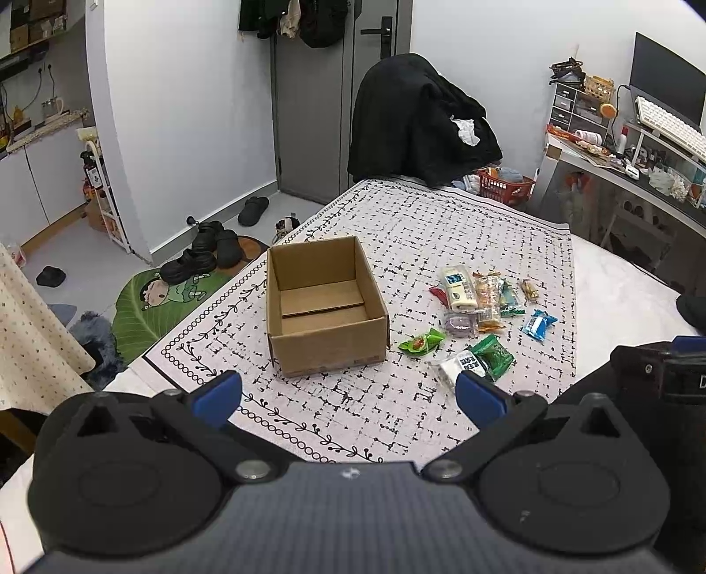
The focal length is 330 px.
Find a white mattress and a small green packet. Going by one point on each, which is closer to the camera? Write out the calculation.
White mattress: pixel (618, 287), depth ≈ 59.3 cm
Small green packet: pixel (421, 342), depth ≈ 46.5 cm
Compare the depths: 46.5 < 59.3
Answer: small green packet
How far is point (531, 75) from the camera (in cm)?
86.6
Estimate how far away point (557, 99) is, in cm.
77.9
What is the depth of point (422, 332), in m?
0.507
